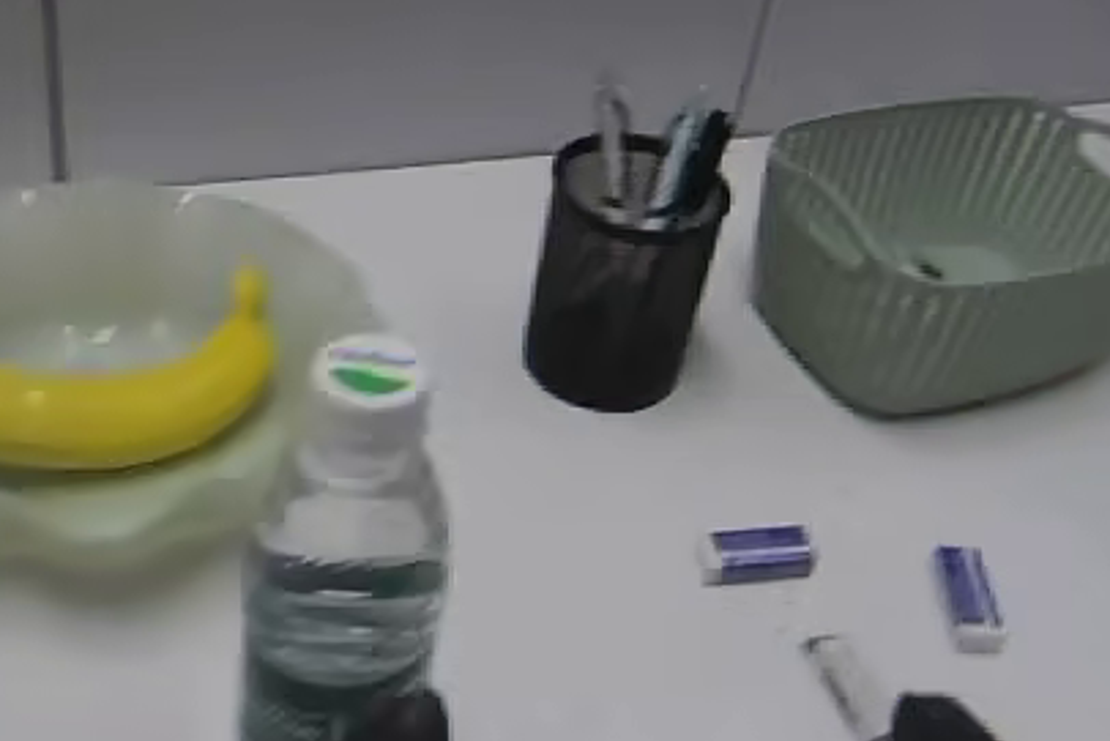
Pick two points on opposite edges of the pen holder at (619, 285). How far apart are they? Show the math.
Real size ~ 7.3 cm
Opposite edges: (539, 257), (696, 304)
Apparent size = sqrt((696 - 539)**2 + (304 - 257)**2) = 164 px
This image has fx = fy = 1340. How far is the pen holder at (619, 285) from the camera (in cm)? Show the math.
Depth = focal length * real size / apparent size = 1340 * 7.3 / 164 = 59.6 cm
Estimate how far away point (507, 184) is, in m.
0.758
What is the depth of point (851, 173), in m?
0.721
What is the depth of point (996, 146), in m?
0.757
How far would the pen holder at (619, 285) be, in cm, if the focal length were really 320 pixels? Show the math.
Depth = focal length * real size / apparent size = 320 * 7.3 / 164 = 14.2 cm
